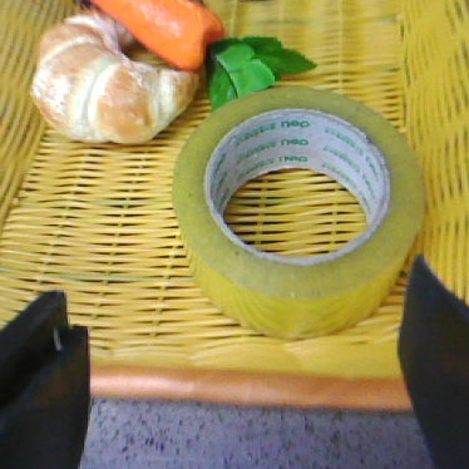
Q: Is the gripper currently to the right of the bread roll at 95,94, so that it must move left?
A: Yes.
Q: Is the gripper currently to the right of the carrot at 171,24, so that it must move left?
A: Yes.
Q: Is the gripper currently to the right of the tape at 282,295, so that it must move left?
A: No.
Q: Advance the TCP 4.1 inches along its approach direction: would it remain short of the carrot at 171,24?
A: Yes.
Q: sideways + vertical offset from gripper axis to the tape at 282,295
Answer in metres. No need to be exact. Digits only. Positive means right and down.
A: (0.02, 0.06)
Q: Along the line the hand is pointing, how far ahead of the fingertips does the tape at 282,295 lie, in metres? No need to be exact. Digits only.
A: 0.11
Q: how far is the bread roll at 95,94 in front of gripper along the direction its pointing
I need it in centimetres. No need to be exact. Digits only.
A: 22
